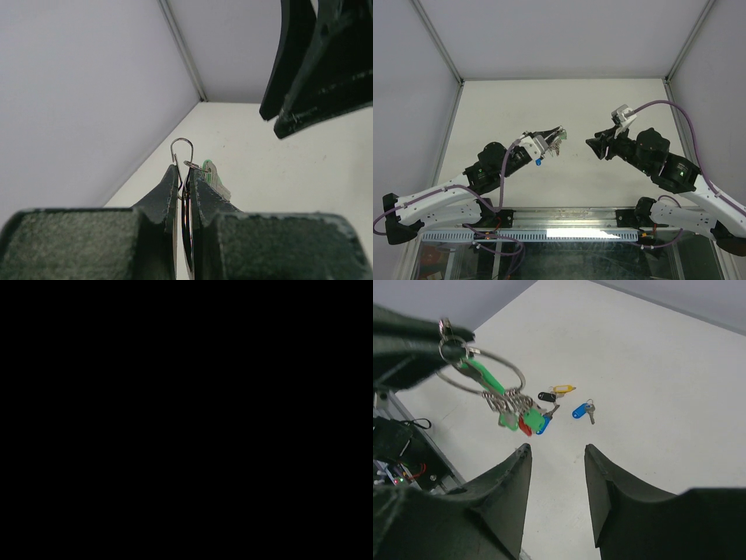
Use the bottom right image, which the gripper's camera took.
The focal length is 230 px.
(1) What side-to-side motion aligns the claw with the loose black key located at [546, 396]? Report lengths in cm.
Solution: Just about 3.4 cm left.
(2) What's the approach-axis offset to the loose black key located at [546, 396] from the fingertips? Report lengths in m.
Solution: Approximately 0.326 m.
